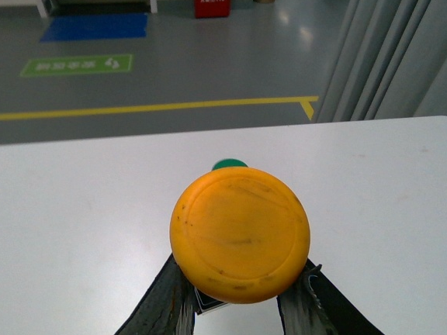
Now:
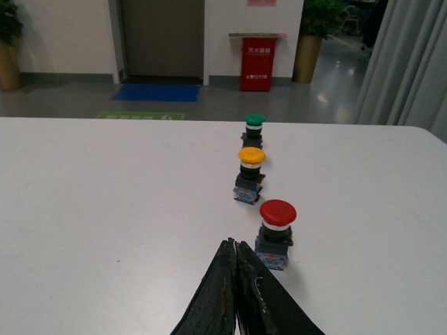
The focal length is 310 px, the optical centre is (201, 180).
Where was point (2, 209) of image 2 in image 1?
out of view
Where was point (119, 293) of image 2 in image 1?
out of view
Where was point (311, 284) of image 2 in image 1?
out of view
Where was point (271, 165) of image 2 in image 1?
hidden
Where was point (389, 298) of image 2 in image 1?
out of view
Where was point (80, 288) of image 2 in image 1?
out of view
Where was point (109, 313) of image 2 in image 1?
out of view
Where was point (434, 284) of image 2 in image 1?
out of view
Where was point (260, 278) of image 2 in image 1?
on the gripper
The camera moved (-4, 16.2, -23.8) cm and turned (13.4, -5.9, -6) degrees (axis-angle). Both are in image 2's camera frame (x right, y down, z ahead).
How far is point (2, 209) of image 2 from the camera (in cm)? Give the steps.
Match in image 1: out of view, so can't triangulate
Estimated depth ≈ 44.9 cm
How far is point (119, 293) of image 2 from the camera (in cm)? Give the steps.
Match in image 1: out of view, so can't triangulate
Estimated depth ≈ 32.9 cm
